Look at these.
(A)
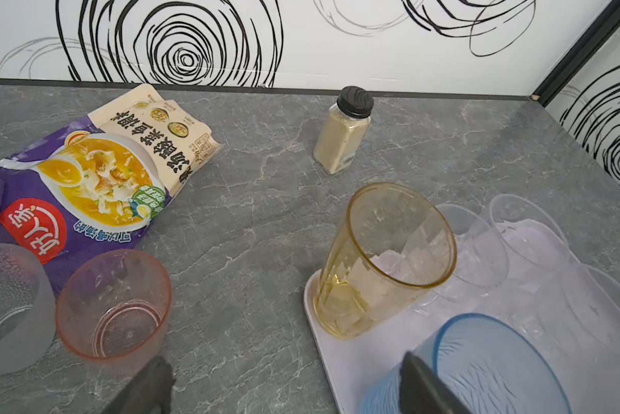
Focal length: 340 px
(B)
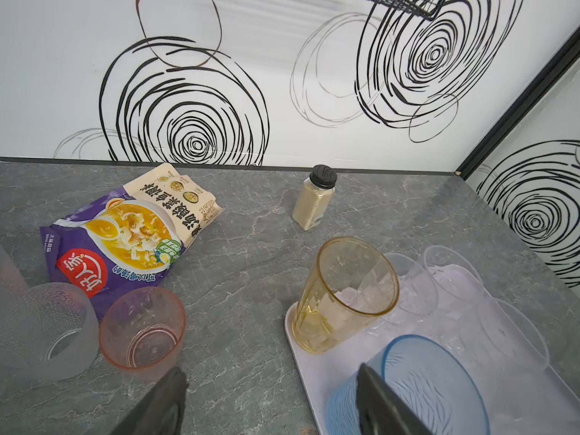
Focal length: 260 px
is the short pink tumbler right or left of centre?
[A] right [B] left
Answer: B
